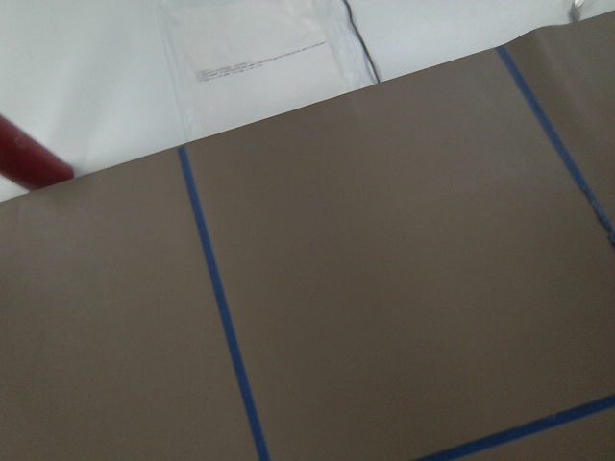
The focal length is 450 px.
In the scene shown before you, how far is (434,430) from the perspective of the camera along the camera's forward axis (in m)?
0.37

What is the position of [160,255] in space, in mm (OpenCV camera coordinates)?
(-143, 22, 435)

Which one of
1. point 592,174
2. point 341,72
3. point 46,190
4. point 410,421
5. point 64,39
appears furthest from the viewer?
point 64,39

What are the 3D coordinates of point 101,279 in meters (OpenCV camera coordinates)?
(-0.201, 0.046, 0.434)

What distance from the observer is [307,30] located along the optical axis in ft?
1.82

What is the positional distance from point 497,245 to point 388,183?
0.377ft

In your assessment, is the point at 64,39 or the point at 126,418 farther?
the point at 64,39

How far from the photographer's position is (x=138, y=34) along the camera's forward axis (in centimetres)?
57.0

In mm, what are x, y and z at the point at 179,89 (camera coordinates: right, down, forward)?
(-157, -175, 544)

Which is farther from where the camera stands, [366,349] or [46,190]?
[46,190]

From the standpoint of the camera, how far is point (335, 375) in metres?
0.39

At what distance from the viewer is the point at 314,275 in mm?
416

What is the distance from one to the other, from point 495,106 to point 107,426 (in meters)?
0.48

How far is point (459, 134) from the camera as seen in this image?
0.45 m

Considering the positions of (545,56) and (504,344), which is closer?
(504,344)

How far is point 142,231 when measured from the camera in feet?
1.46

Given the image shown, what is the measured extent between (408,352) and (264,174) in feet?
0.72

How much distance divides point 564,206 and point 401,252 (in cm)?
15.8

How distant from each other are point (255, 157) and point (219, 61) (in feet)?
0.56

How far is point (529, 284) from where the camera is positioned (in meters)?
0.40

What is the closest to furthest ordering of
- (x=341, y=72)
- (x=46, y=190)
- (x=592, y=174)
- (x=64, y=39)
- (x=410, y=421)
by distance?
(x=410, y=421) < (x=592, y=174) < (x=46, y=190) < (x=341, y=72) < (x=64, y=39)

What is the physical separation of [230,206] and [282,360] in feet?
0.52

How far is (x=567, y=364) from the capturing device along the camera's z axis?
37.3 cm
